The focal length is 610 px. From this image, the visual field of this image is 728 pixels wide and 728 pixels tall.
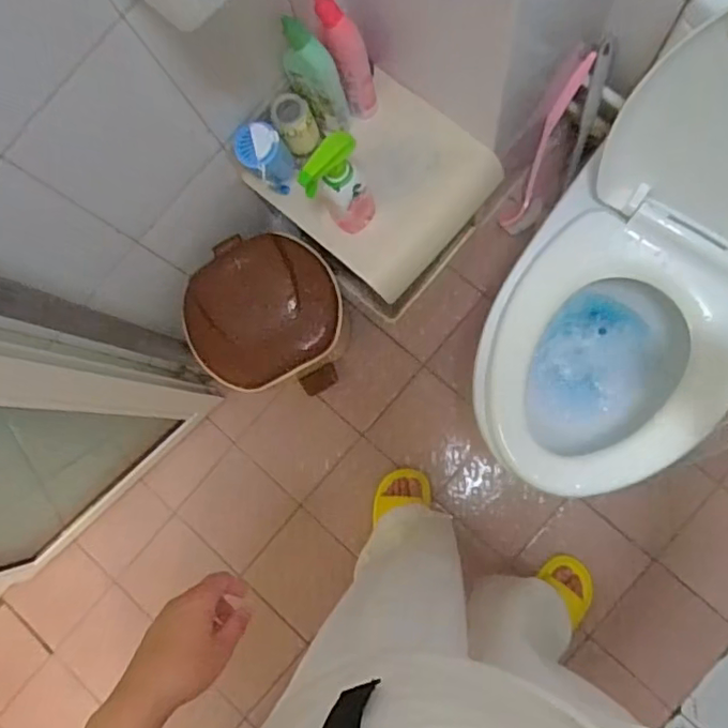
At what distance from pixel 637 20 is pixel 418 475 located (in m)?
0.881

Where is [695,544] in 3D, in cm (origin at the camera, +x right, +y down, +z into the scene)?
(64.9, 35.3, 119.8)

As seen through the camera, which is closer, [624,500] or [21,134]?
[21,134]

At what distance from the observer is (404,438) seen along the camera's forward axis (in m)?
1.285

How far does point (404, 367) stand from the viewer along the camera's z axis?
51.42 inches

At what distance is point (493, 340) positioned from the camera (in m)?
0.927

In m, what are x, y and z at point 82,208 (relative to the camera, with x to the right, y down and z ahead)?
(-0.379, -0.210, 0.825)

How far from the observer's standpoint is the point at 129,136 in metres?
0.816

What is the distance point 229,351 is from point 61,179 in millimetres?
372

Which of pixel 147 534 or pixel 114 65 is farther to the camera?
pixel 147 534

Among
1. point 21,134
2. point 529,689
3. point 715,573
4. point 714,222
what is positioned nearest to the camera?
point 529,689

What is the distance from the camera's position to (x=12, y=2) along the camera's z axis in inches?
24.05

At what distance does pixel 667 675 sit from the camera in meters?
1.177

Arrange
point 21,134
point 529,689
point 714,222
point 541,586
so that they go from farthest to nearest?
1. point 541,586
2. point 714,222
3. point 21,134
4. point 529,689

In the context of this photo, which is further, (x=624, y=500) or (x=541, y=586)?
(x=624, y=500)

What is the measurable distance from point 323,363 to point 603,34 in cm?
77.7

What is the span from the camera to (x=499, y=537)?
48.86 inches

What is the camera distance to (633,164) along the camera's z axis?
2.831 feet

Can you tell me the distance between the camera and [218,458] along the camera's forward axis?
4.334 ft

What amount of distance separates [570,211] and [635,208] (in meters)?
0.091

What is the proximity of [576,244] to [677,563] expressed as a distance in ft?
2.292

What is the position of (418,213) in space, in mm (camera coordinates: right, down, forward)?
(88, -246, 1001)

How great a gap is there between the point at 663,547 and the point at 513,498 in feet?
0.983
